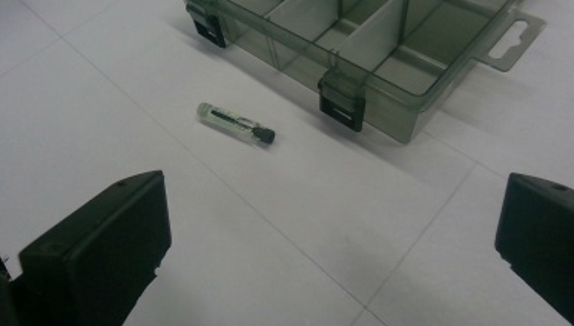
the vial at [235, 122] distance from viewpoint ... 0.20 meters
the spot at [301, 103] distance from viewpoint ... 0.20 meters
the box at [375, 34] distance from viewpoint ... 0.18 meters
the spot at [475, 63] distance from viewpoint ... 0.20 meters
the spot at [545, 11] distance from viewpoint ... 0.21 meters
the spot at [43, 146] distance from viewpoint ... 0.22 meters
